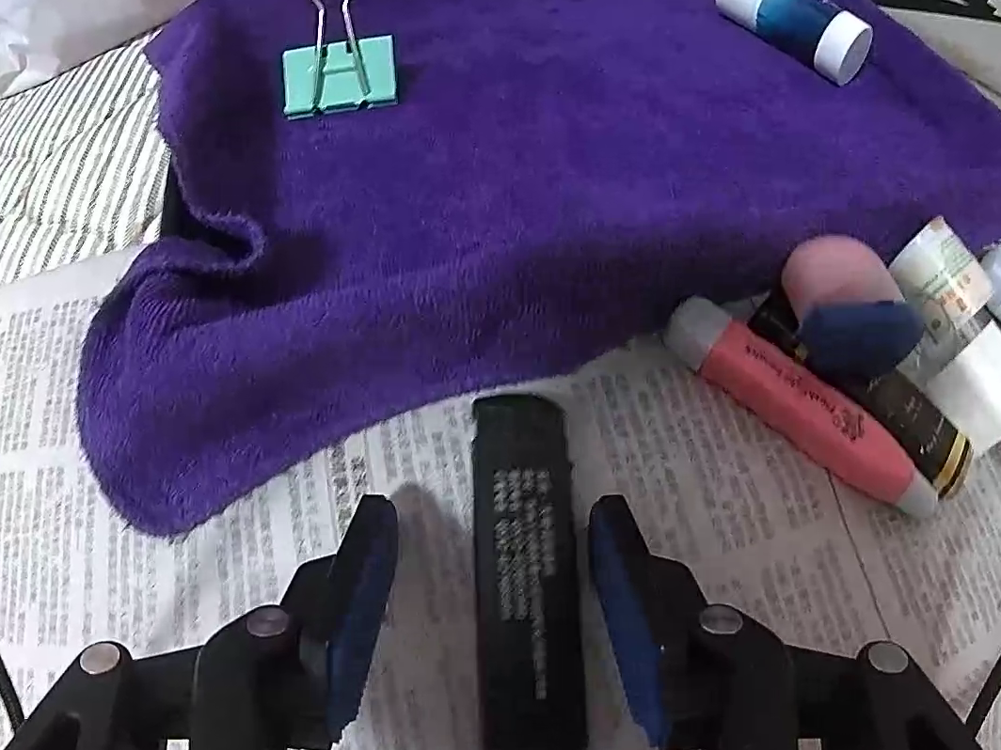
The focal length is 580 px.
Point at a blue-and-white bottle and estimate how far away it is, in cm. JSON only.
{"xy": [795, 15], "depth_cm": 20.3}
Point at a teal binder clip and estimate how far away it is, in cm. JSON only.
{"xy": [341, 76], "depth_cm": 18.7}
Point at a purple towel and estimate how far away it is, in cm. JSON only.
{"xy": [548, 181], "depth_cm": 17.1}
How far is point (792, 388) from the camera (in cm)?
12.9
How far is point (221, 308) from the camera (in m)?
0.117
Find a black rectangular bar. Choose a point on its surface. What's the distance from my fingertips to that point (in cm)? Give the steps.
Where the fingertips would meet: at (491, 515), depth ≈ 13.1 cm
Black rectangular bar: at (528, 579), depth ≈ 11.1 cm
Ahead = object depth − fingertip depth = 11.1 − 13.1 = -2.0 cm
Right of the fingertips ≈ 0.7 cm
Down from the fingertips ≈ 0.9 cm
Distance = √(ahead² + right² + down²) = √((-2.0)² + 0.7² + 0.9²) = 2.3 cm
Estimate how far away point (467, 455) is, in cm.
13.3
